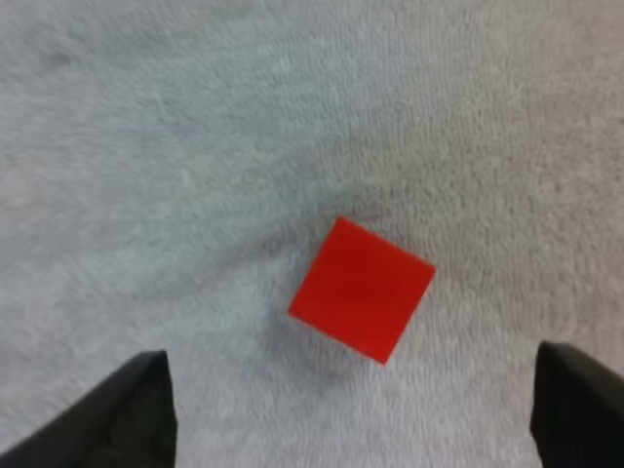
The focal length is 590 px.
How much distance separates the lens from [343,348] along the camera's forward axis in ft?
0.79

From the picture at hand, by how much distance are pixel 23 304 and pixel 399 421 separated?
162 millimetres

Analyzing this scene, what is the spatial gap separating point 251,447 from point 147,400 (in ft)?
0.52

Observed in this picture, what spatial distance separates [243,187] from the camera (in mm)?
245

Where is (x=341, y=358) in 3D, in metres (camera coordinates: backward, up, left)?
(-0.242, -0.047, -0.009)

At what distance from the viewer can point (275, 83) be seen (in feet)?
0.81

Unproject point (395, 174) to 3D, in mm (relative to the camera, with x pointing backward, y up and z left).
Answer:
(-243, 28, -31)

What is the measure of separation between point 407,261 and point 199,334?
0.310ft

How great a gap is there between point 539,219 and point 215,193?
13.2 centimetres

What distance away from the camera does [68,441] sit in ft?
0.25

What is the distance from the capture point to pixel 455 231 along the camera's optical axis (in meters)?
0.24

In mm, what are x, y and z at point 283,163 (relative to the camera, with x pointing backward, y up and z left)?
(-245, 33, 15)

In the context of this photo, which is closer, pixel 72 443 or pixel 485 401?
pixel 72 443

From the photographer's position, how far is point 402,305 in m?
0.20

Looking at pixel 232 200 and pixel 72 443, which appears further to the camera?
pixel 232 200

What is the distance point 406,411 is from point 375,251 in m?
0.08

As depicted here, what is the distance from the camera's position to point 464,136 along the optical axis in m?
0.24

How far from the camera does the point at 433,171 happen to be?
0.794 ft

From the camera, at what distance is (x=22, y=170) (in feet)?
0.82

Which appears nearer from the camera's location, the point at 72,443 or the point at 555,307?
the point at 72,443
